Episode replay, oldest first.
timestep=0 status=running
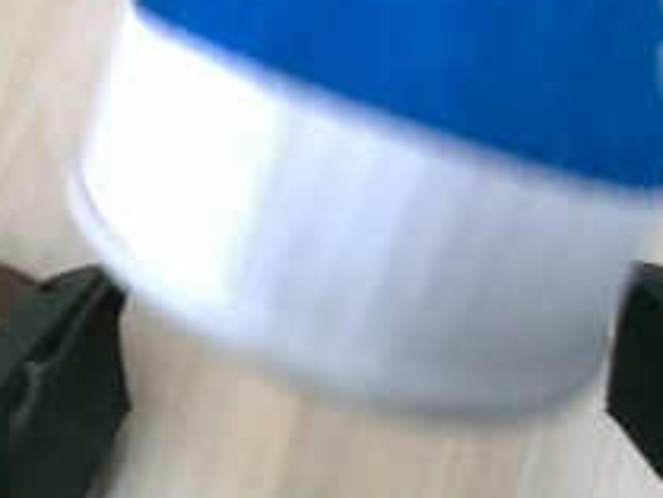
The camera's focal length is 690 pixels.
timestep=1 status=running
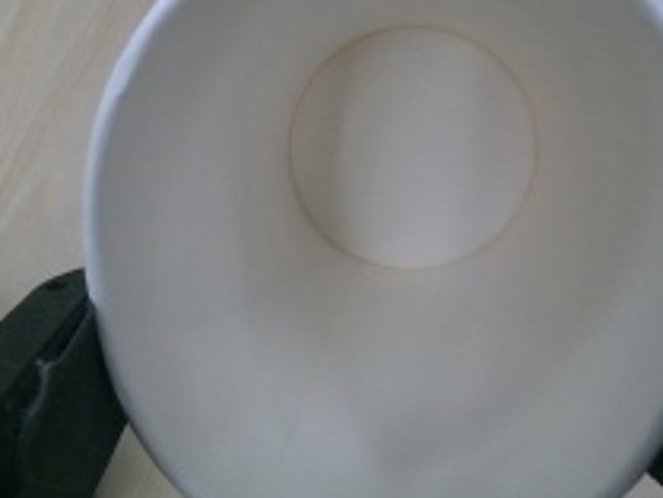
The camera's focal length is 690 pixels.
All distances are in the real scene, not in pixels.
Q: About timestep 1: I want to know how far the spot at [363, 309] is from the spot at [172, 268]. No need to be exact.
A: I'd say 0.05 m.
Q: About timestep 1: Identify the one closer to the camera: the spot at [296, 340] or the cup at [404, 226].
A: The spot at [296, 340] sits closer.
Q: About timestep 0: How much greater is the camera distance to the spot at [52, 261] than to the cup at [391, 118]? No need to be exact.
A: Estimated 0.15 m.
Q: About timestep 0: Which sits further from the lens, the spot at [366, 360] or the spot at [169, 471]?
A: That would be the spot at [169, 471].
